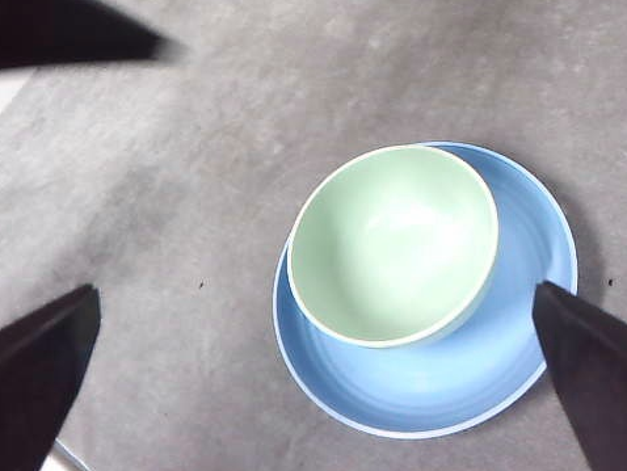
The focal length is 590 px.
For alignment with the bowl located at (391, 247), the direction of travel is right.
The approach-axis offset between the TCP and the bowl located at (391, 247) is 10 inches.
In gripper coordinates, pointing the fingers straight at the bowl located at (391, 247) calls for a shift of 2 inches right and 5 inches down.
